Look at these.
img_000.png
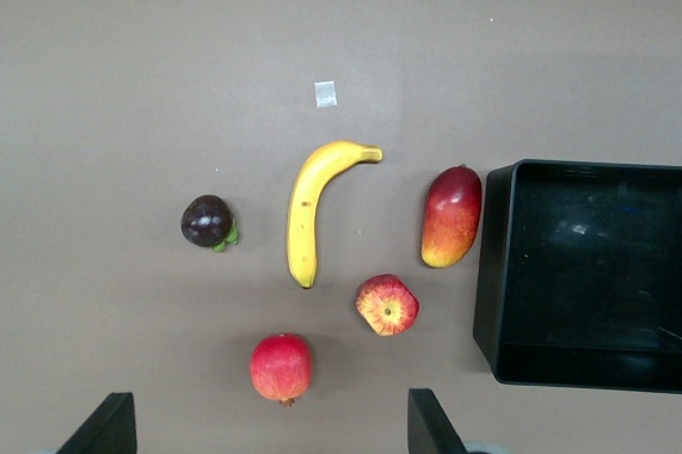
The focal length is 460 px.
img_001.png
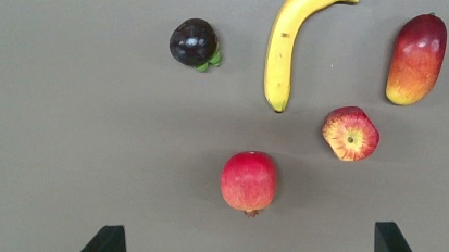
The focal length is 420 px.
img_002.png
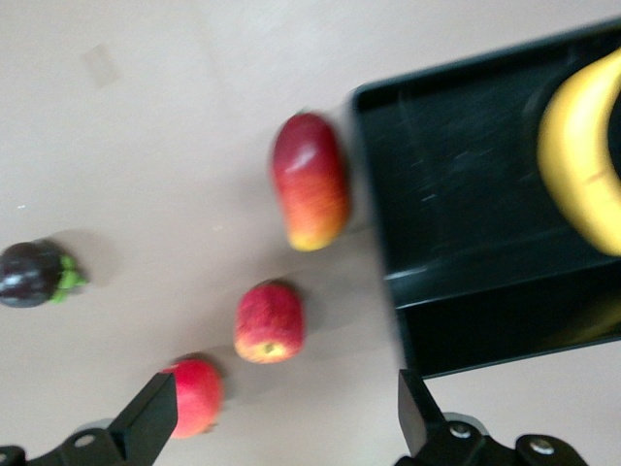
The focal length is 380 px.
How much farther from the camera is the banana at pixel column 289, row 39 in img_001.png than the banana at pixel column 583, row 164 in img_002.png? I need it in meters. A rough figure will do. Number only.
0.22
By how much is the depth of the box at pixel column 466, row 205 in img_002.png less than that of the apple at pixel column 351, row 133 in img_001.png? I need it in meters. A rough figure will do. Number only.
0.16
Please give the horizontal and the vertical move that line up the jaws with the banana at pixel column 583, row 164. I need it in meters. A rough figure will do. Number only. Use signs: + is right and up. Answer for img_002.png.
+0.24, +0.11
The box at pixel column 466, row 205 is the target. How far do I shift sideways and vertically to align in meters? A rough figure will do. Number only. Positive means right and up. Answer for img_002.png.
+0.16, +0.08
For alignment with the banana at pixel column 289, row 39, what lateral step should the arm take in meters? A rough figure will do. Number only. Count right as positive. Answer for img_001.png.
+0.02
